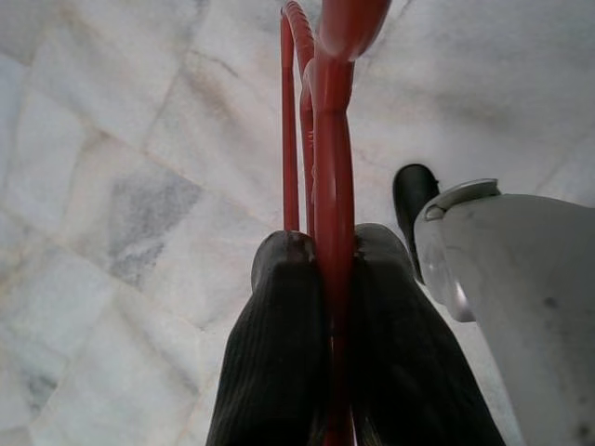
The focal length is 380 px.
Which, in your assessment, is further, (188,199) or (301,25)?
(188,199)

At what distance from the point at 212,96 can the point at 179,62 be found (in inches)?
3.18

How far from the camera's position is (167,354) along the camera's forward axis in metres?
0.761

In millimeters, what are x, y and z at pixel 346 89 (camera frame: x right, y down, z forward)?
(8, -25, 71)

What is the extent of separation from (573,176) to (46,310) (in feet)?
3.396

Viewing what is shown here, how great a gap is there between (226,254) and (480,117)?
0.478m

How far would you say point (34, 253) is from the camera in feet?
2.590

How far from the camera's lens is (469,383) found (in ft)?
0.188

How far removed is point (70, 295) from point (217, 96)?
21.04 inches

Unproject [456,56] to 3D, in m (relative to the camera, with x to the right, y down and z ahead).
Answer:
(0.228, -0.244, 0.552)

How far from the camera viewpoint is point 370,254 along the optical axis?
75mm

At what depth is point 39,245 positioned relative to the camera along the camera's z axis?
0.782 meters

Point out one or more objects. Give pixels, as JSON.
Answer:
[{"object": "red hanger", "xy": [322, 140]}]

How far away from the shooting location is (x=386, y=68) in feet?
1.881

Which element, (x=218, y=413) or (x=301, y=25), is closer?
(x=218, y=413)

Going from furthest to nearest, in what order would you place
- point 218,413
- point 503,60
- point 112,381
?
point 112,381, point 503,60, point 218,413

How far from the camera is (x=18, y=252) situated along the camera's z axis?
2.623 ft

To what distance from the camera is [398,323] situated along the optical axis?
0.062 metres
